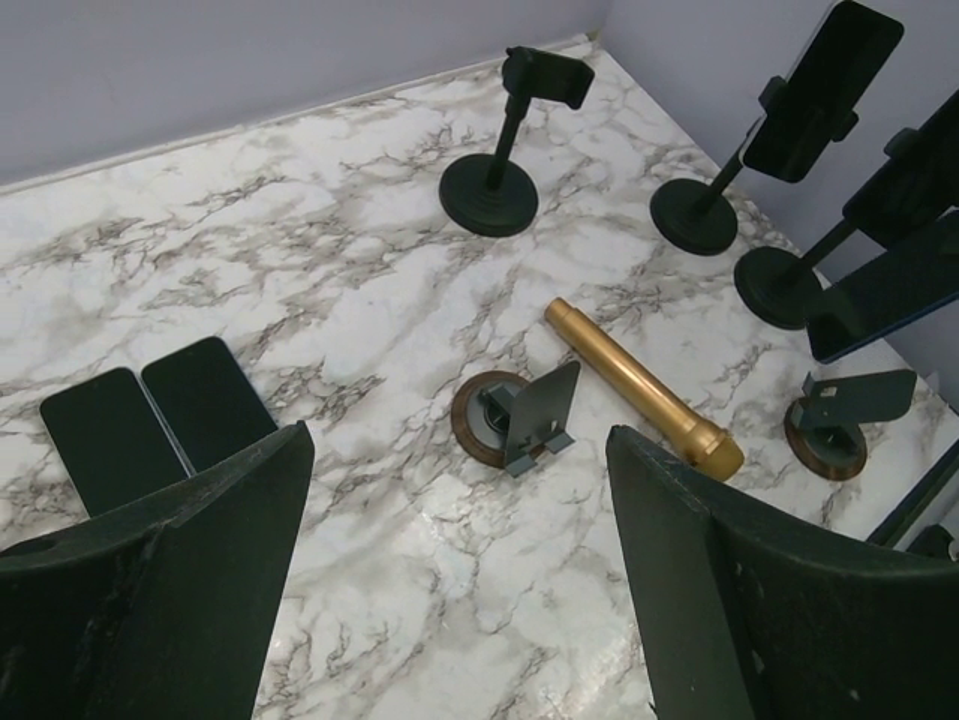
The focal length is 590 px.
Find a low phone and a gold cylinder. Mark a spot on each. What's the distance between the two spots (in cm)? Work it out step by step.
Low phone: pixel (854, 41), depth ~ 48.6 cm
Gold cylinder: pixel (697, 438), depth ~ 53.4 cm
Gap in the image plane ~ 35.7 cm
Depth gap = 53.4 - 48.6 = 4.8 cm
Total distance = sqrt(gap in the image plane**2 + depth gap**2) = sqrt(35.7**2 + 4.8**2) = 36.0 cm
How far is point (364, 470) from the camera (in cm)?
49.1
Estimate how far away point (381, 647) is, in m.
0.433
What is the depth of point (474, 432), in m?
0.518
